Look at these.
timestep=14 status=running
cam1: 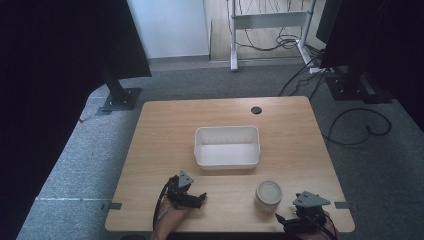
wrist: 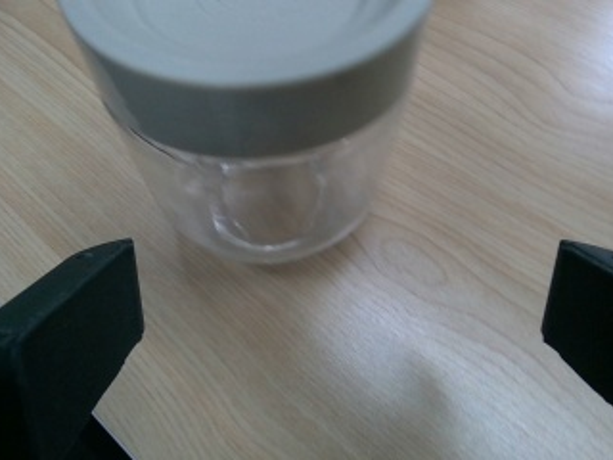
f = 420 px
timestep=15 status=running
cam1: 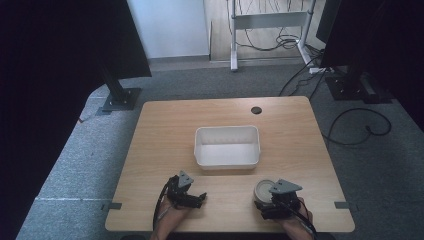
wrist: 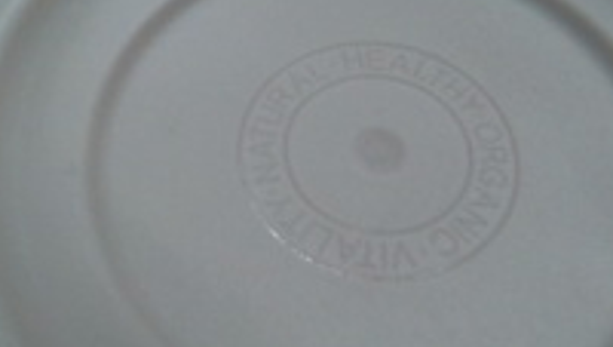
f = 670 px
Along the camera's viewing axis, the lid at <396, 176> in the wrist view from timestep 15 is 0.078 m out.
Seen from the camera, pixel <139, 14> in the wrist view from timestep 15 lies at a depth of 0.084 m.
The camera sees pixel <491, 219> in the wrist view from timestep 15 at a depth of 0.077 m.
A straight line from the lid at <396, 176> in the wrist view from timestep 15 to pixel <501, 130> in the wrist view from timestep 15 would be 0.014 m long.
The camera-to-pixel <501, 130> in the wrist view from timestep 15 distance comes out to 0.081 m.
